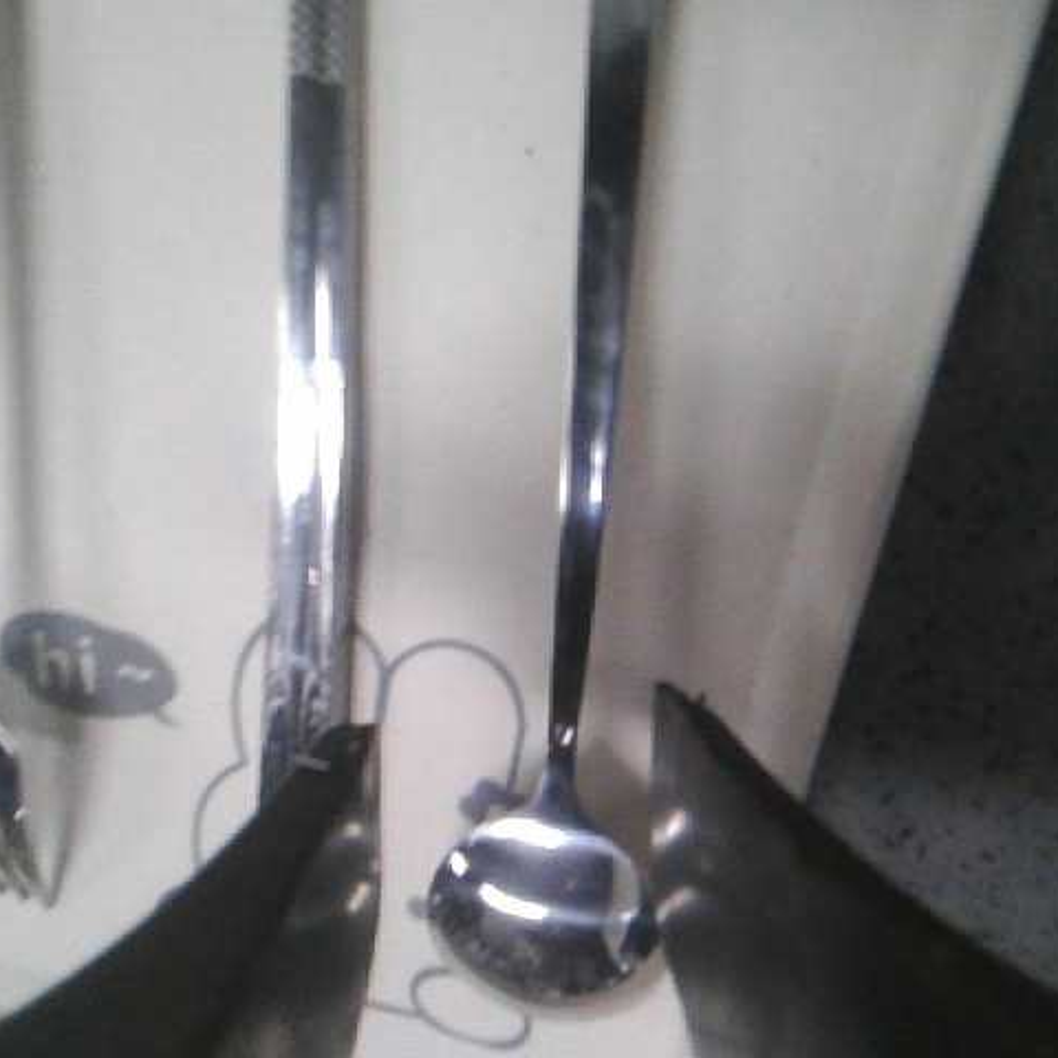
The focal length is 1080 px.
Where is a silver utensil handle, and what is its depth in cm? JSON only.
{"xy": [318, 375], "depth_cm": 15.8}
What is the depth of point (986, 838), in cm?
15.6
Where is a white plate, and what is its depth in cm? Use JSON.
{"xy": [827, 133], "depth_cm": 13.3}
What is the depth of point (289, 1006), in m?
0.073
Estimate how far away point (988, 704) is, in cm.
15.0
